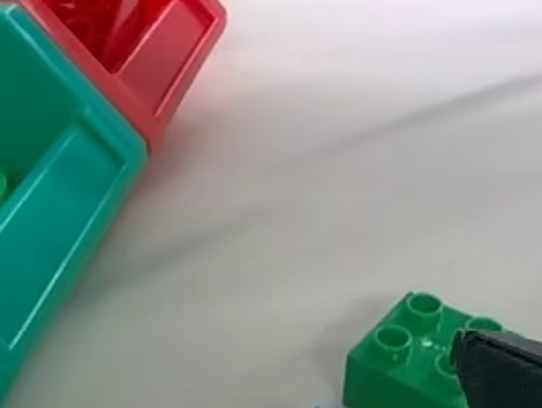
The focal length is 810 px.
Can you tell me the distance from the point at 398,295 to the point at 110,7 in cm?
15.3

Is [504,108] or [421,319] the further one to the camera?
[504,108]

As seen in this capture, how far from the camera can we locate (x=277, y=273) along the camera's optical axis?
0.875 ft

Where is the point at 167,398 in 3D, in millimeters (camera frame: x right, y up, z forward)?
(-29, -55, 221)

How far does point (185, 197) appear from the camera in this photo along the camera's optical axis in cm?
30.4

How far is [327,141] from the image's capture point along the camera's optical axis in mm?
338

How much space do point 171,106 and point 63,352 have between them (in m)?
0.112

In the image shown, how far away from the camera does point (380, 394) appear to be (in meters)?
0.210

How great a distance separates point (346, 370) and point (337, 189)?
0.105 m

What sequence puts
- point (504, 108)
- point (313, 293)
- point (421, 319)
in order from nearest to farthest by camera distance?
point (421, 319), point (313, 293), point (504, 108)

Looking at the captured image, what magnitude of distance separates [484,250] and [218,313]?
9.0cm

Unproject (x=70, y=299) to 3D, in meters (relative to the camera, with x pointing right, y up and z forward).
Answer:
(-0.065, -0.031, 0.254)

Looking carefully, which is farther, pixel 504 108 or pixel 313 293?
pixel 504 108

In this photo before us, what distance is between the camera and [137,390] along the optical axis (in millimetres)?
223

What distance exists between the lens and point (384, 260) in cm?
27.1

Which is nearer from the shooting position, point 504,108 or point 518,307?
point 518,307

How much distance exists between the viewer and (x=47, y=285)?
0.210 meters

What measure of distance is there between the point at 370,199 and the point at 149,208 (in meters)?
0.080

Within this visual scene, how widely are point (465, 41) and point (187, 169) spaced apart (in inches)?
6.48

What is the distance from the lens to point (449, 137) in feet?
1.108

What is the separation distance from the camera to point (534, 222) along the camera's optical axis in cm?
28.7

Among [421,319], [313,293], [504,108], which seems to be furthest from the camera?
[504,108]

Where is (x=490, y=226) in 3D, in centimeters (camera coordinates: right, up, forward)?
(7.2, -0.8, 28.7)
